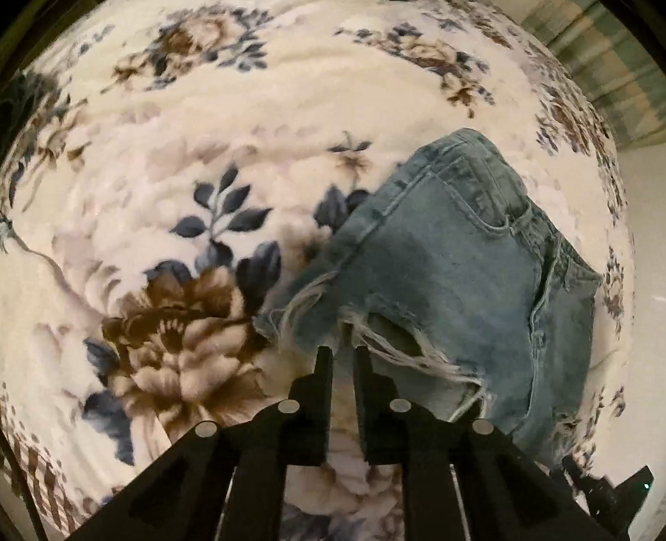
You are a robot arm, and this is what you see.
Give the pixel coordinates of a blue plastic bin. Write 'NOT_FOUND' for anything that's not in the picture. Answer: NOT_FOUND
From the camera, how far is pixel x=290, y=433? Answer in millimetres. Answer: 65
